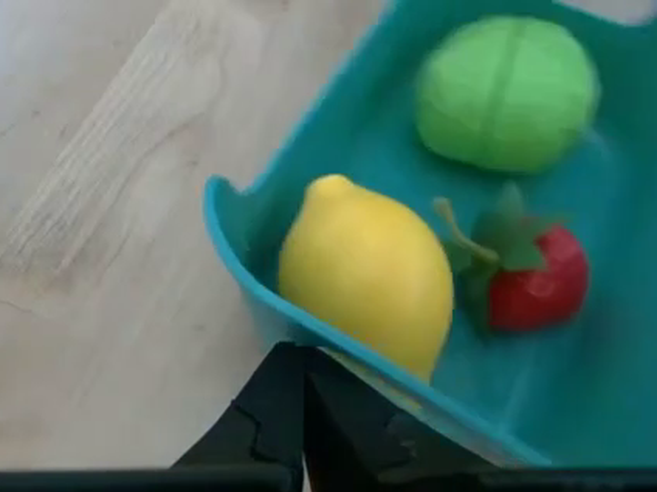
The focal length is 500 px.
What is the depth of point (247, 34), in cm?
20.7
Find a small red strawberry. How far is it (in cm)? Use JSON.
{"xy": [518, 263], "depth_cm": 13.8}
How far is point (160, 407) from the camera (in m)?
0.144
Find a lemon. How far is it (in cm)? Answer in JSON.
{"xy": [363, 257], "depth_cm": 11.5}
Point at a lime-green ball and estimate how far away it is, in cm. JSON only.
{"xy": [507, 99], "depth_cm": 14.7}
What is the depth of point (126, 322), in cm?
15.4
